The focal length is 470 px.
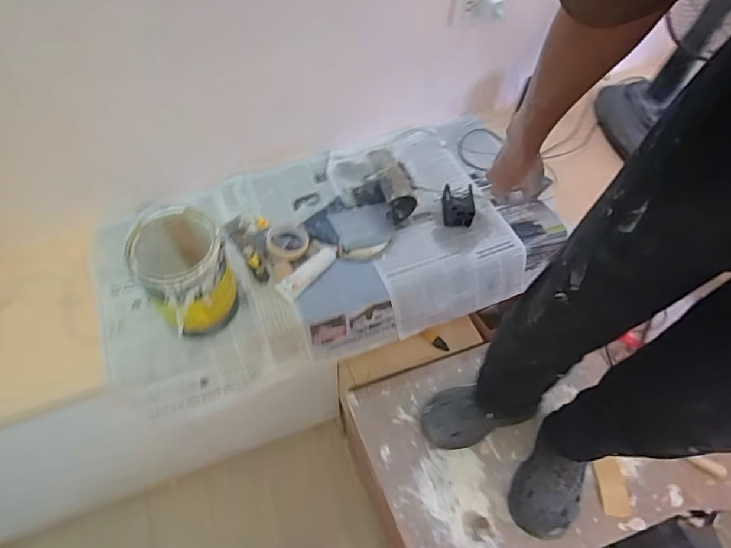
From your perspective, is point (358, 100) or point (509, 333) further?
point (358, 100)

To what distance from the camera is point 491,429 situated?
3.482 ft

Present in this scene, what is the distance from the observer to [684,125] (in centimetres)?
51.0

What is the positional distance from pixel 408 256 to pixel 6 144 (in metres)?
0.832

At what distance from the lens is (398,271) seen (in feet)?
3.311

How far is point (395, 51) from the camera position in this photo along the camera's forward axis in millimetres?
1029

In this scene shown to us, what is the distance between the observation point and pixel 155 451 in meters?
1.385

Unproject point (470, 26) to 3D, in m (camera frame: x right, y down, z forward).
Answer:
(0.217, -0.531, 1.039)

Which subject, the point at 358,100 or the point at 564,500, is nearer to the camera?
the point at 564,500

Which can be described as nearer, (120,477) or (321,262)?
(321,262)

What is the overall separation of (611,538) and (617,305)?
25.00 inches

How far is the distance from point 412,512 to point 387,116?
0.911 m

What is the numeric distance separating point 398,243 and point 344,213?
0.462 ft

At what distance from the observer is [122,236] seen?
970 mm

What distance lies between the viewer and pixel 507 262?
107.1 cm

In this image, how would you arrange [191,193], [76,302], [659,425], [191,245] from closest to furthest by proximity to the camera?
[659,425] → [191,245] → [76,302] → [191,193]

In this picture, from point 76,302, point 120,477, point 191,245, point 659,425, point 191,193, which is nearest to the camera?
point 659,425

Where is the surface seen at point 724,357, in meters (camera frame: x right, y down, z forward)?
(0.398, 0.093, 0.585)

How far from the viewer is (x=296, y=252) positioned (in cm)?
100.5

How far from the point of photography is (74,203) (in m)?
0.957

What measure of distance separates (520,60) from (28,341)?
1.265 meters

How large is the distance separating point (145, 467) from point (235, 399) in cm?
71.5

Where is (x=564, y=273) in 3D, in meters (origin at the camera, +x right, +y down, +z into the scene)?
(0.247, -0.001, 0.632)
